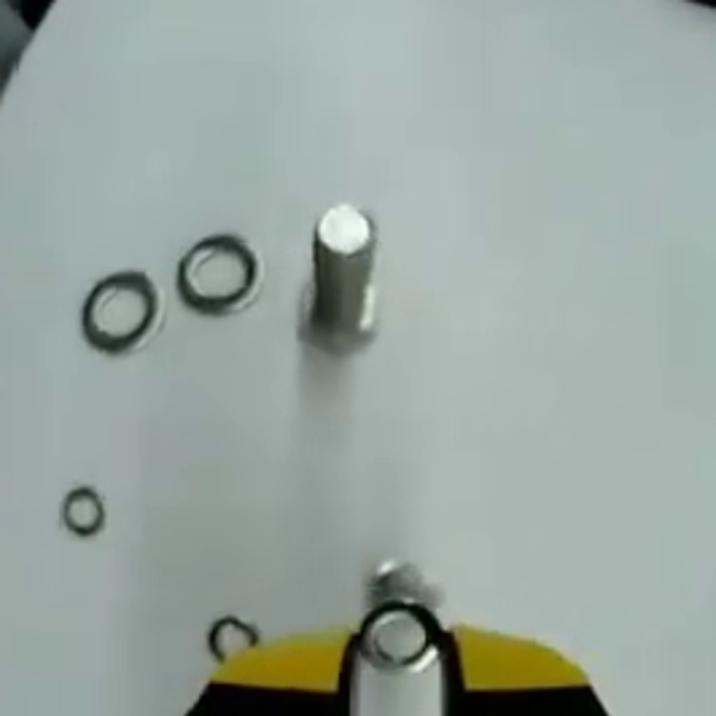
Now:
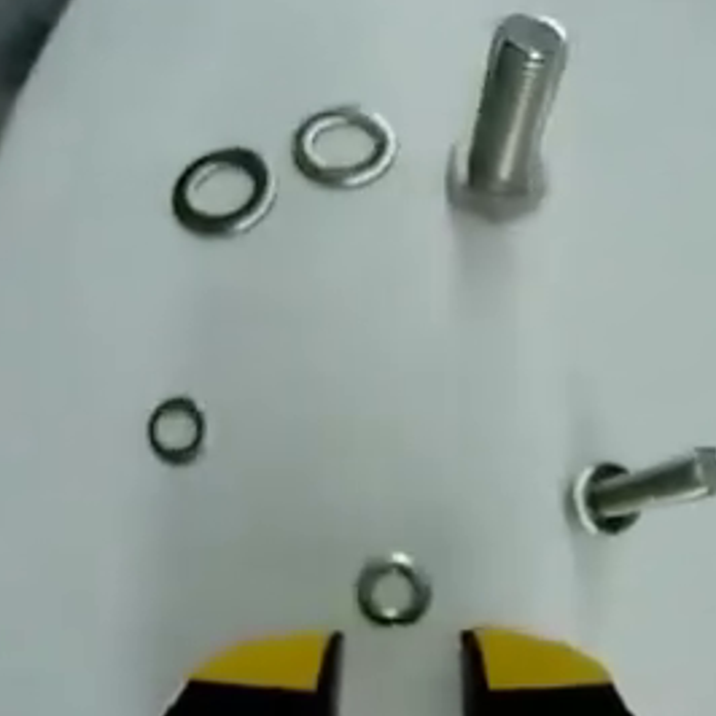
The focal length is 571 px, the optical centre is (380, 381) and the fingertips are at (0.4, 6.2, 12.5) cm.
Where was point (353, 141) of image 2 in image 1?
[229, 271]
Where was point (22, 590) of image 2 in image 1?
out of view
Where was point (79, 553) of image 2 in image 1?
[17, 600]
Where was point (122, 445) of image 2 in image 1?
[43, 521]
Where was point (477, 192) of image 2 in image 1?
[321, 331]
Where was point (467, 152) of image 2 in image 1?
[311, 300]
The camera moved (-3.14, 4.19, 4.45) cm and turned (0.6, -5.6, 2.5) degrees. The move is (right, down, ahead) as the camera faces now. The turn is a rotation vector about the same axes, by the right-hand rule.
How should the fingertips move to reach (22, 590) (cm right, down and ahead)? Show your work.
Match in image 1: out of view, so can't triangulate
Depth by eye ≈ 13.9 cm
Right of the camera ≈ -10.8 cm
Down from the camera ≈ 6.3 cm
Offset = (right, down, depth) - fingertips = (-10.8, 6.3, 13.9) - (0.4, 6.2, 12.5) = (-11.2, 0.1, 1.4) cm
Between the fingers? no
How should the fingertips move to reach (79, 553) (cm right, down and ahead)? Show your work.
Match in image 1: (17, 600)
Lens distortion: too large to triangulate
Depth by eye ≈ 14.3 cm
Right of the camera ≈ -8.7 cm
Down from the camera ≈ 5.0 cm
Offset = (right, down, depth) - fingertips = (-8.7, 5.0, 14.3) - (0.4, 6.2, 12.5) = (-9.1, -1.2, 1.8) cm
Between the fingers? no
